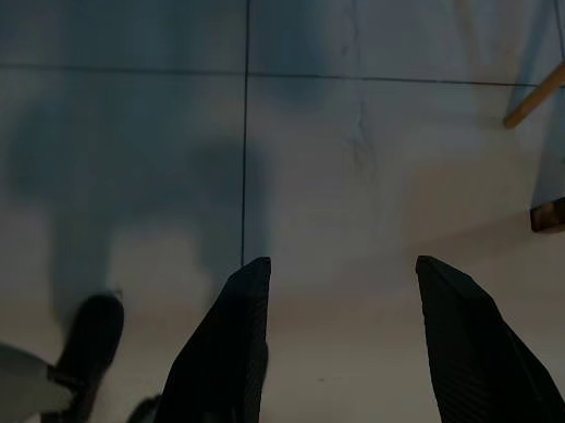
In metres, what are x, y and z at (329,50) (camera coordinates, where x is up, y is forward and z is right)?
(0.256, 0.700, 0.074)

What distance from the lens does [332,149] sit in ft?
2.184

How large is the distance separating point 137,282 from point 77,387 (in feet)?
0.477

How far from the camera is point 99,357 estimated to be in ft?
1.866

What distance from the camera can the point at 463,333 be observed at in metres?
0.079

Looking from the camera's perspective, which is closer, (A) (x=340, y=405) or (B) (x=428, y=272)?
(B) (x=428, y=272)

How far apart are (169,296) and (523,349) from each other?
57.7cm

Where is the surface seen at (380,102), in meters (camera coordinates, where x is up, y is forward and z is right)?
(0.172, 0.692, 0.154)

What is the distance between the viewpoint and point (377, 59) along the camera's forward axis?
71.2 centimetres

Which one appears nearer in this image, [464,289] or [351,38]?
[464,289]

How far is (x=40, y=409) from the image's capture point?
47.0 centimetres

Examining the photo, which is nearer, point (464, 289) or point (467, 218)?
point (464, 289)

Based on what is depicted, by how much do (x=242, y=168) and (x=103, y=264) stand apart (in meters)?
0.234

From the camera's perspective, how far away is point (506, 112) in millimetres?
685

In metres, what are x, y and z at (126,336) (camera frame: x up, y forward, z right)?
(-0.169, 0.601, -0.210)

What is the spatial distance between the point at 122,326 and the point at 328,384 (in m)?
0.287

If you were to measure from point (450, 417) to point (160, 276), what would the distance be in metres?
0.564

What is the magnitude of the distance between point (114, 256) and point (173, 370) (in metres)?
0.582

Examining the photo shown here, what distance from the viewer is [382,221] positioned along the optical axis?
64.6 cm

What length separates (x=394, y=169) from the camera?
0.668 m

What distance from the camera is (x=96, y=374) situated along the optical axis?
566 mm
